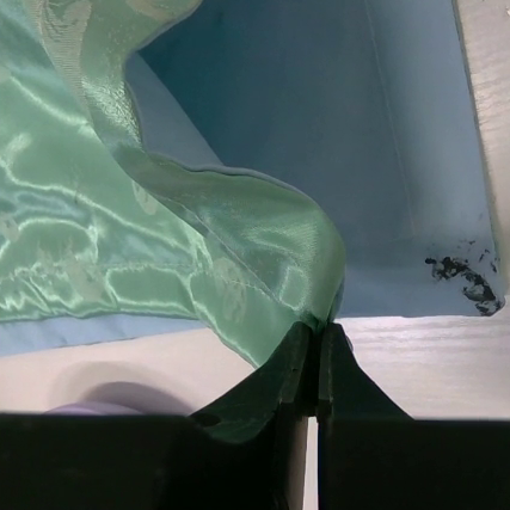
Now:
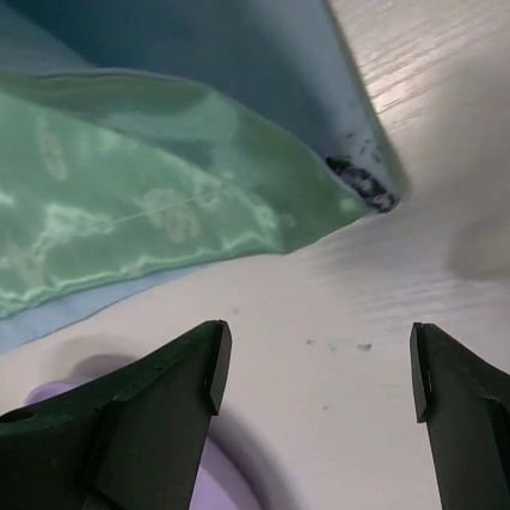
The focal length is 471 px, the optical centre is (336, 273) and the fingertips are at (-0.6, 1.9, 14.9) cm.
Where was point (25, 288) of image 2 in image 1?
[74, 297]
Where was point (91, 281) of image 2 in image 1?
[155, 307]
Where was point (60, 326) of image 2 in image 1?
[97, 340]
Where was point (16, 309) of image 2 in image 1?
[51, 314]
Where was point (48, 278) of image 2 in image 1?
[106, 294]
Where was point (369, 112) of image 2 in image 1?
[495, 227]
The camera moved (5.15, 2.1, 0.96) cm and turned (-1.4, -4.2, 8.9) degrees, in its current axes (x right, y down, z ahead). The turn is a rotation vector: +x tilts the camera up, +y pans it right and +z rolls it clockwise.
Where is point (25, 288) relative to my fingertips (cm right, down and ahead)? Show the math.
Match in image 1: (74, 297)
Lens distortion: small
With the camera's turn undone = (74, 297) rotated by (1.4, 4.2, -8.9) degrees = (123, 321)
Disparity in x = 123 - 25 = 98 px
Pixels from centre = 123 - 336 = -213 px
Depth = (focal length · move right - pixels from centre · move ahead) / disparity = (471 · 5.15 - (-213) · 0.96) / 98 = (2425.65 - (-204.48)) / 98 = 2630.13 / 98 = 26.8 cm
Right of the camera ≈ -18.0 cm
Down from the camera ≈ 0.9 cm
Offset = (right, down, depth) - fingertips = (-18.0, 0.9, 26.8) - (-0.6, 1.9, 14.9) = (-17.4, -1.0, 11.9) cm
Is that point where the fingertips would close? no
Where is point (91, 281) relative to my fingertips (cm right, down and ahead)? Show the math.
Match in image 1: (155, 307)
Lens distortion: small
With the camera's turn undone = (155, 307) rotated by (1.4, 4.2, -8.9) degrees = (200, 319)
Disparity in x = 200 - 91 = 109 px
Pixels from centre = 200 - 336 = -136 px
Depth = (focal length · move right - pixels from centre · move ahead) / disparity = (471 · 5.15 - (-136) · 0.96) / 109 = (2425.65 - (-130.56)) / 109 = 2556.21 / 109 = 23.5 cm
Right of the camera ≈ -12.4 cm
Down from the camera ≈ 0.4 cm
Offset = (right, down, depth) - fingertips = (-12.4, 0.4, 23.5) - (-0.6, 1.9, 14.9) = (-11.8, -1.5, 8.6) cm
Is that point where the fingertips would close? no
